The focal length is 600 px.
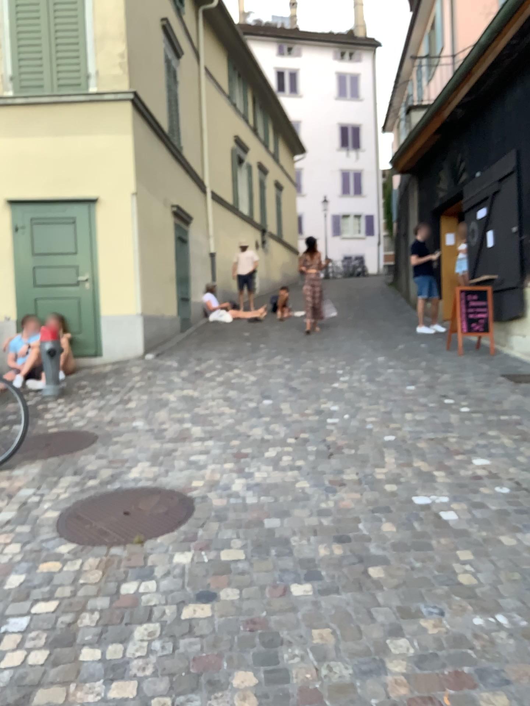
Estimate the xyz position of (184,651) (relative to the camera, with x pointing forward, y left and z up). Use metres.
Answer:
(2.12, 0.28, -1.08)

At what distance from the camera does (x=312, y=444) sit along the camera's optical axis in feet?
14.2

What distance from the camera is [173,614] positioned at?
7.63ft

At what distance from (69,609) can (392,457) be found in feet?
7.59

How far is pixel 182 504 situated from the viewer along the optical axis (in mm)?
3348

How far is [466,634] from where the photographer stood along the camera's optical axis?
217cm

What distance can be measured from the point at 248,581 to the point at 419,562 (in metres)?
0.78

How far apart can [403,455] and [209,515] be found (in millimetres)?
1511

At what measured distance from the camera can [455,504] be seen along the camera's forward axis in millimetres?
3262

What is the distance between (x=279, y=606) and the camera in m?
2.37

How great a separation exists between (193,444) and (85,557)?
1.68 meters

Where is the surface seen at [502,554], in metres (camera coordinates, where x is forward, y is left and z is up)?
(2.73, -1.09, -0.96)

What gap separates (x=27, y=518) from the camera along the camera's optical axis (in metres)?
3.23

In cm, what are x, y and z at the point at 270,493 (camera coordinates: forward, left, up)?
(346, -4, -86)

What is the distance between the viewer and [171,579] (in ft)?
8.46

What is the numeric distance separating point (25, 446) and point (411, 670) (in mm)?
3301

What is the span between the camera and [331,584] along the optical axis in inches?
99.1
